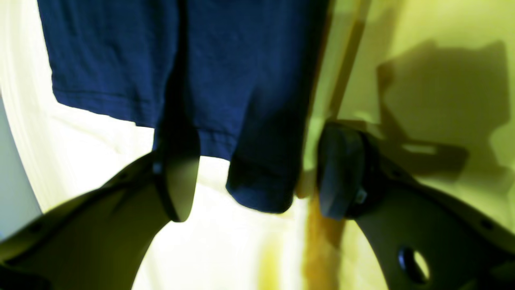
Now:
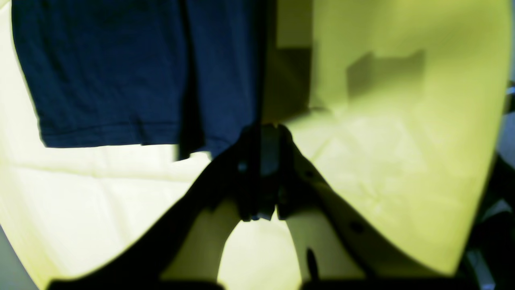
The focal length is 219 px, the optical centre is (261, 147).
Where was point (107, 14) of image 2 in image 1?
out of view
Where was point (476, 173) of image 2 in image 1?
out of view
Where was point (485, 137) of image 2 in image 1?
out of view
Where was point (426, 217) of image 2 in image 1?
out of view
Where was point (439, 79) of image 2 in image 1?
out of view
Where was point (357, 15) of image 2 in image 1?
out of view
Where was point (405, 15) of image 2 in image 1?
out of view
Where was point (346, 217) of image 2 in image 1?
on the gripper
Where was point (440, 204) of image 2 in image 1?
out of view
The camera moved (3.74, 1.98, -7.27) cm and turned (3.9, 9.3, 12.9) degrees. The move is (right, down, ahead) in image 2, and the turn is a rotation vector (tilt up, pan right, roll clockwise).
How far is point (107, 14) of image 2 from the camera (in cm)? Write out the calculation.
In image 1: out of view, so can't triangulate
Depth: about 17.5 cm
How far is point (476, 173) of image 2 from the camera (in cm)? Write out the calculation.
In image 1: out of view, so can't triangulate
Depth: about 16.2 cm
